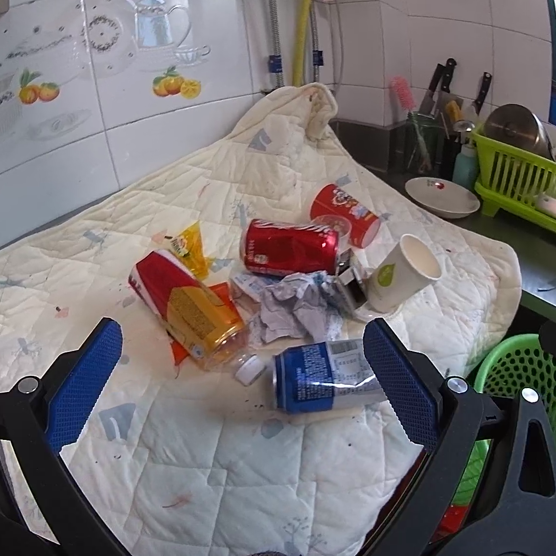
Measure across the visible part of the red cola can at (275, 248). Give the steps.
Actual size ~ 10.9 cm
Edge pixels: (241, 245), (337, 254)
Size in pixels = sqrt((337 - 241)**2 + (254 - 245)**2) = 96 px
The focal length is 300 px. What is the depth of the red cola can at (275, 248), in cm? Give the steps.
Distance from the camera = focal length * actual size / size in pixels = 300 * 10.9 / 96 = 34.1 cm
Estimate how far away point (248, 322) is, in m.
0.336
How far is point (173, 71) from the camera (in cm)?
46.9
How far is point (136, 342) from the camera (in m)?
0.347
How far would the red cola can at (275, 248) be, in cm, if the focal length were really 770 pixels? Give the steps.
Distance from the camera = focal length * actual size / size in pixels = 770 * 10.9 / 96 = 87.4 cm
